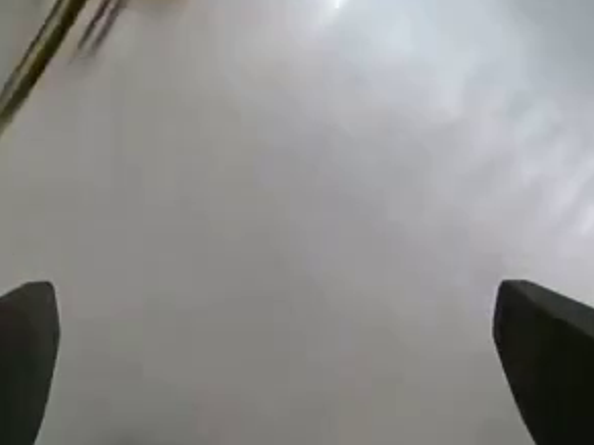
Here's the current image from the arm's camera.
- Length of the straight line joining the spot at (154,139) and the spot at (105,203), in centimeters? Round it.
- 3cm.
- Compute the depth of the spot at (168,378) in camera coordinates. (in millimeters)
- 270mm.
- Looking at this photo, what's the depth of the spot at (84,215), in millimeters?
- 258mm.
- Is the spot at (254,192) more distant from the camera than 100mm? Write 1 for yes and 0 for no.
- 1
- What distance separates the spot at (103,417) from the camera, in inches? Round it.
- 11in.
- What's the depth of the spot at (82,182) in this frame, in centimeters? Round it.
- 26cm.
